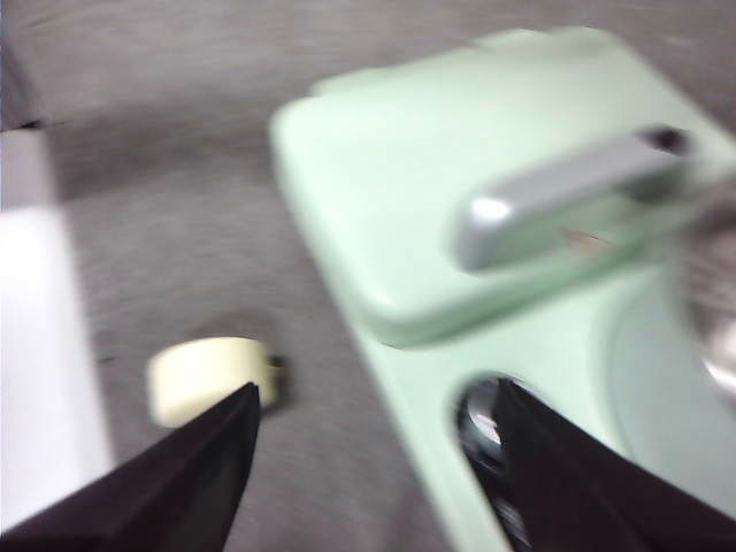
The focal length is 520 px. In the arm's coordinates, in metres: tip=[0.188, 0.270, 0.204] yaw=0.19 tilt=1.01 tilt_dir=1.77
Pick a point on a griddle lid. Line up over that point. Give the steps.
Griddle lid: at (460, 173)
Going straight down, the gripper lands at: (373, 540)
Gap right in the image ≈ 0.046 m
Gap up in the image ≈ 0.169 m
Image right, in the arm's axes = (cos(yaw), sin(yaw)) = (cos(0.19), sin(0.19)) = (0.982, 0.189)
Image up, in the arm's axes = (-sin(yaw), cos(yaw)) = (-0.189, 0.982)
Move = gap right × image right + gap up × image up = 0.046 × (0.982, 0.189) + 0.169 × (-0.189, 0.982) = (0.013, 0.175) m
Goal = tip + move = (0.188, 0.270) + (0.013, 0.175) = (0.201, 0.445) m
Length of the move = √(0.013² + 0.175²) = 0.175 m
Lined up already (within 0.02 m)? 0.175 ≥ 0.02, so no
